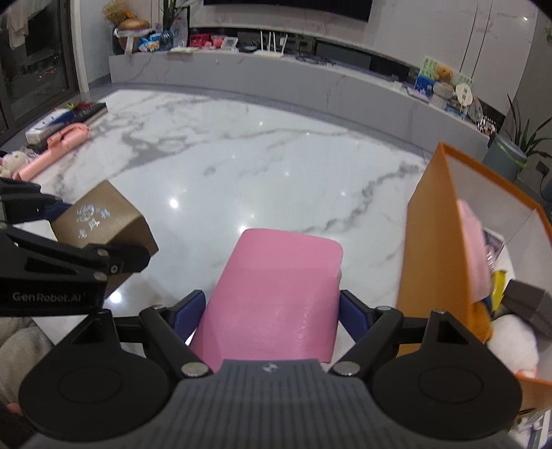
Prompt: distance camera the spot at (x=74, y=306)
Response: Somewhere near 3.4in.

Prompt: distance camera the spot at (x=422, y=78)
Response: Somewhere near 51.0in.

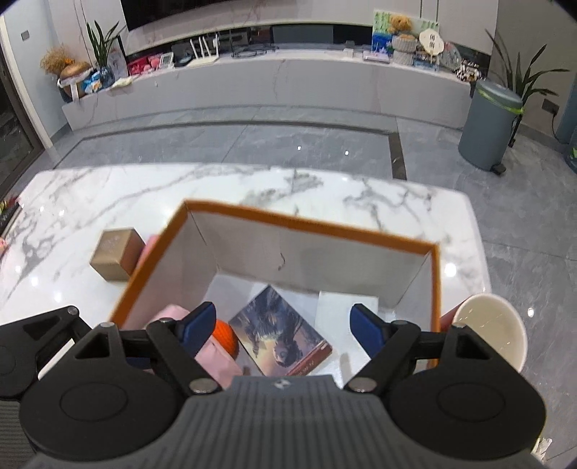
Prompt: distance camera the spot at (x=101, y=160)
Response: Somewhere near 53.8in.

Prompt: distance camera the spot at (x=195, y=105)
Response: Somewhere near 61.0in.

